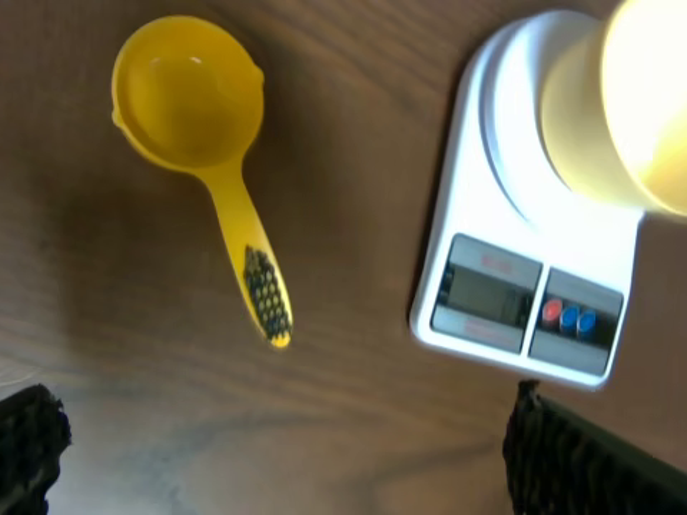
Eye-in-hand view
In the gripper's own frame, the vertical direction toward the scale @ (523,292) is down.
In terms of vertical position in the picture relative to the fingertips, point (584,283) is further up.
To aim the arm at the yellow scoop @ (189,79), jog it 0.047 m left and 0.051 m up.
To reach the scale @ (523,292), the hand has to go right.
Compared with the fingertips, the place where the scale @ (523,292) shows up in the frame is higher.
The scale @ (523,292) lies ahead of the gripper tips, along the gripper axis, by 0.163 m.
